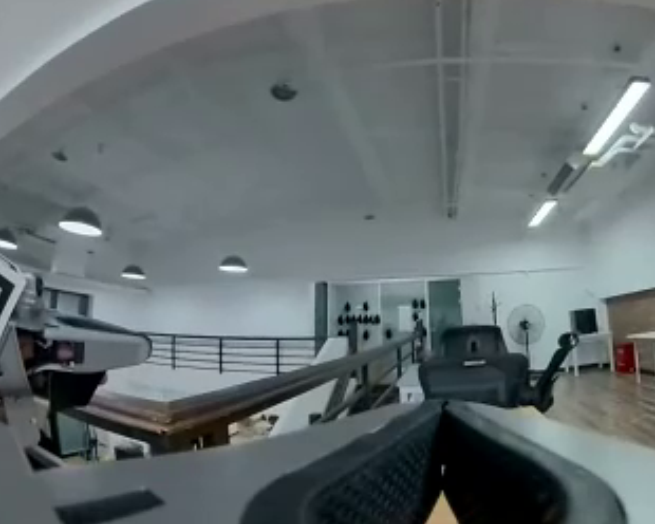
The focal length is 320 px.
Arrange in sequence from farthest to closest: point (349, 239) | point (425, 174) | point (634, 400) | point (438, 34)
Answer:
point (349, 239) → point (425, 174) → point (634, 400) → point (438, 34)

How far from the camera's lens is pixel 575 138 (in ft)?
9.90

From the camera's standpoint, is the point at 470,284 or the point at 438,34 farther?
the point at 470,284

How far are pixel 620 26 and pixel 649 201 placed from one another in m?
2.96

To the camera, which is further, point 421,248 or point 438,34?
point 421,248

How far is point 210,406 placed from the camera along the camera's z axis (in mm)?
736

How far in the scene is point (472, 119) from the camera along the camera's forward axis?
2982 millimetres

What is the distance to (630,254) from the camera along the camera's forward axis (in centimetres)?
351.9

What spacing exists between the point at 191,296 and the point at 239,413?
7048 mm

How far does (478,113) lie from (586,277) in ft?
13.59

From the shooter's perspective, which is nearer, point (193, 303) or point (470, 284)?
point (470, 284)

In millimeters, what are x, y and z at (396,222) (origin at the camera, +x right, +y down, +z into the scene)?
(1303, -763, 6114)

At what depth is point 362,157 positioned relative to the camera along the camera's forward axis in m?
4.37

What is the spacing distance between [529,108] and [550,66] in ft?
2.23

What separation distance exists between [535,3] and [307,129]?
9.392 feet

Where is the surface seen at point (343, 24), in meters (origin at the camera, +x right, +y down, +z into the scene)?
(-0.004, -1.964, 2.340)

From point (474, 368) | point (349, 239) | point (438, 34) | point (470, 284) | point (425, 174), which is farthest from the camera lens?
point (349, 239)

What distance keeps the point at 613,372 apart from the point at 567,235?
277.0 cm

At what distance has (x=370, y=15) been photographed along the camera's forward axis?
2209 mm

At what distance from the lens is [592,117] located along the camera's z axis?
256.6cm

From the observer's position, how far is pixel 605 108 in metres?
2.36

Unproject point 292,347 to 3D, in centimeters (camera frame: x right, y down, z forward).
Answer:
(-73.1, 169.4, 658.2)

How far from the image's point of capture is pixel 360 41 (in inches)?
98.18
